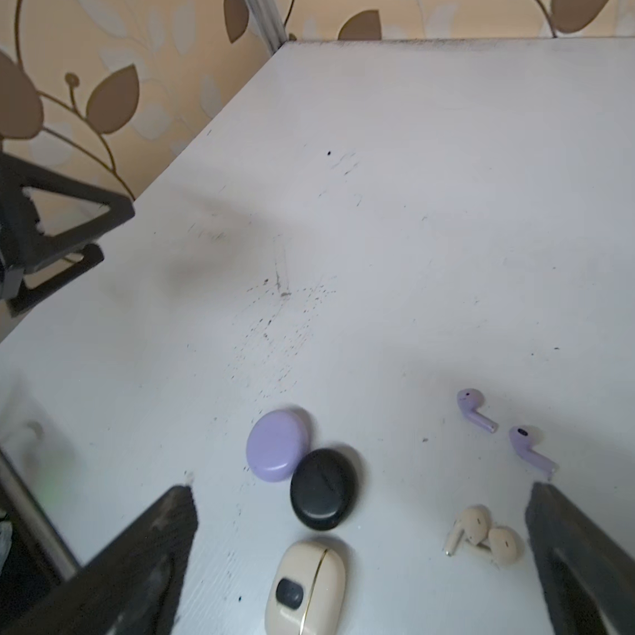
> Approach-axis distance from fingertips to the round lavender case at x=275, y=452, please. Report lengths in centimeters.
13.9
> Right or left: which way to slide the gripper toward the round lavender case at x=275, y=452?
left
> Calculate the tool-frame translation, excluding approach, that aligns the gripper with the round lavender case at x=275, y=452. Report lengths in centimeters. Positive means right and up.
[-6.1, -13.7]
